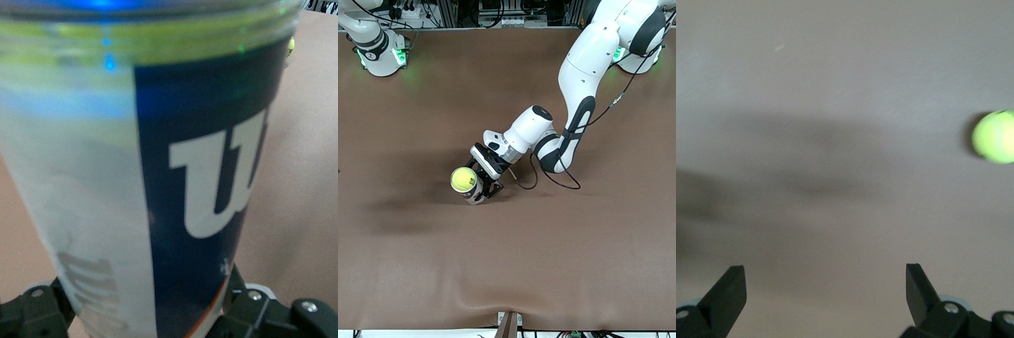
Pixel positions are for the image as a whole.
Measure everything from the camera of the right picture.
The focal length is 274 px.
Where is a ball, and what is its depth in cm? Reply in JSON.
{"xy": [1005, 136], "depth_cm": 32.1}
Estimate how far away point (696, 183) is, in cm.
44.6
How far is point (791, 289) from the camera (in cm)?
46.1
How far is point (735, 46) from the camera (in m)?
0.397
